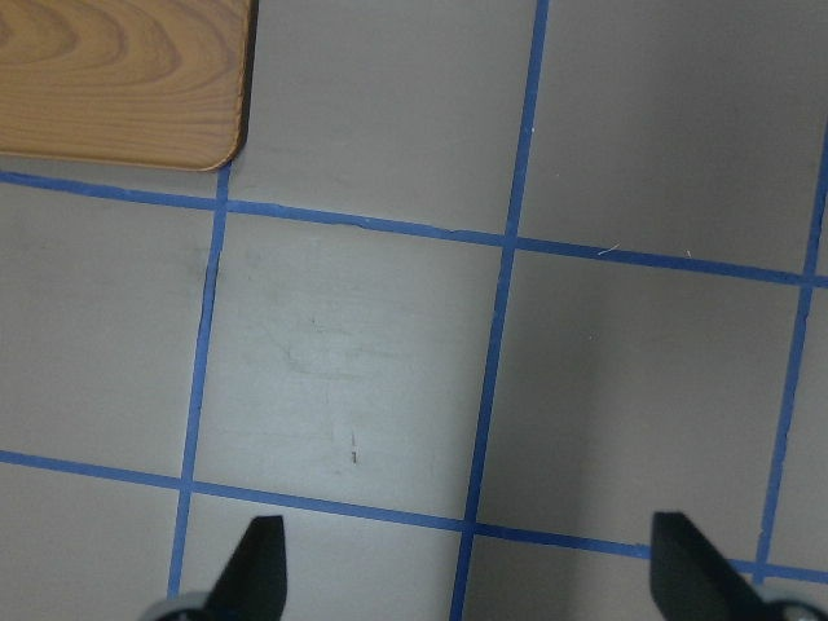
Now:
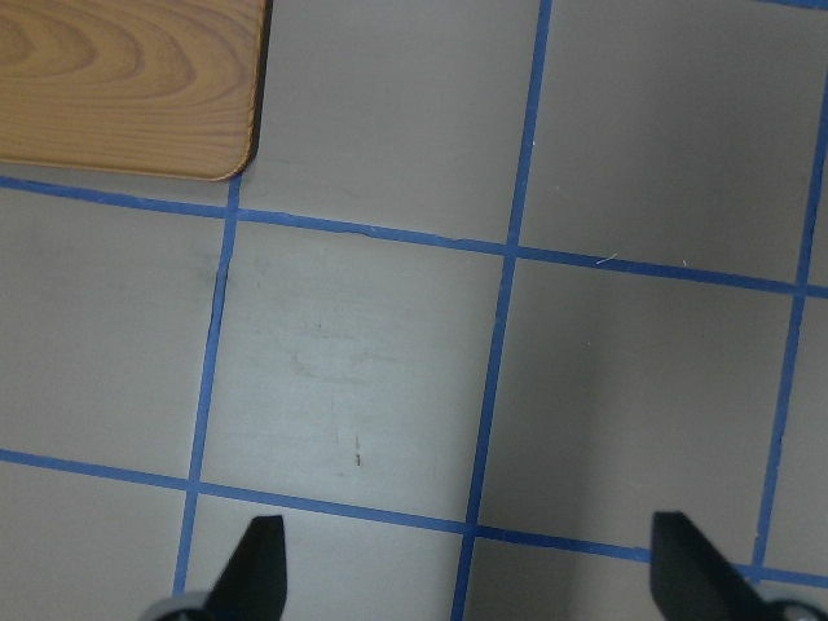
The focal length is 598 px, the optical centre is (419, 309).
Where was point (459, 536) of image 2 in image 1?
[458, 534]
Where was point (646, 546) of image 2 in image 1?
[647, 543]
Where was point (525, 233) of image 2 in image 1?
[525, 223]
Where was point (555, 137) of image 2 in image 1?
[556, 124]
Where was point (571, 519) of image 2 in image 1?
[572, 516]
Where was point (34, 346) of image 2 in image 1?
[20, 343]
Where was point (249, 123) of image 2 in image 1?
[237, 111]
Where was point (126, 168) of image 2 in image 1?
[110, 159]
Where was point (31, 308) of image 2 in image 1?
[16, 304]
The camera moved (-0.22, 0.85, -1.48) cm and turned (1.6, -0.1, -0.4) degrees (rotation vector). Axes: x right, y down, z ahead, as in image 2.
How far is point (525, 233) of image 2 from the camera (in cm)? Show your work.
In image 1: (525, 223)
Lens distortion: small
Corrected for the turn = (525, 223) rotated by (-1.6, 0.1, 0.4) degrees = (526, 241)
Shift in y = 241 - 233 = 8 px, too small to triangulate
Estimated depth ≈ 50.6 cm
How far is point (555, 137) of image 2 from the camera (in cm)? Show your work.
In image 1: (556, 124)
Lens distortion: small
Corrected for the turn = (556, 124) rotated by (-1.6, 0.1, 0.4) degrees = (557, 143)
Shift in y = 143 - 137 = 6 px, too small to triangulate
Estimated depth ≈ 50.5 cm
